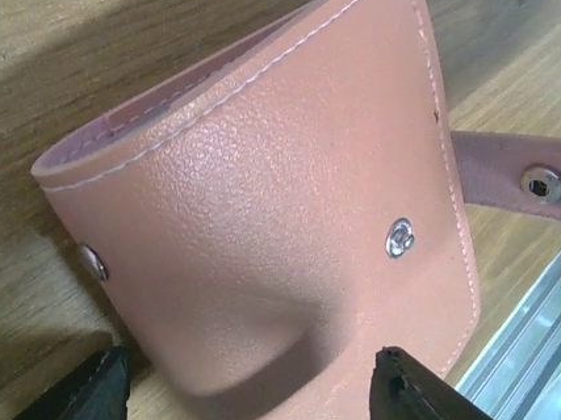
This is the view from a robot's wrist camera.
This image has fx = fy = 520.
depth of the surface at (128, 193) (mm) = 71
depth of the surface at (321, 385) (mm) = 105
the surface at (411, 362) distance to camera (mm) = 85
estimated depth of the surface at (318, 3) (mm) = 84
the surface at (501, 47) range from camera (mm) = 172
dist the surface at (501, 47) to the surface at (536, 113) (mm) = 42
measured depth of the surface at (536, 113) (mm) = 201
